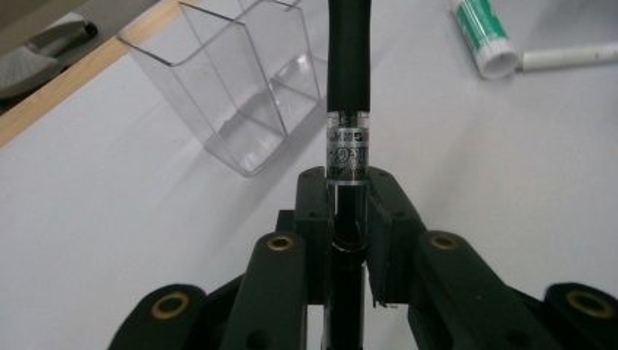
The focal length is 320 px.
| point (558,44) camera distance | 24.2 centimeters |
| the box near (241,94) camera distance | 18.5 centimeters |
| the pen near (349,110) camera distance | 8.6 centimeters |
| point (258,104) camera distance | 20.0 centimeters |
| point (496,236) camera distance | 17.7 centimeters |
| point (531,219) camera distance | 17.9 centimeters |
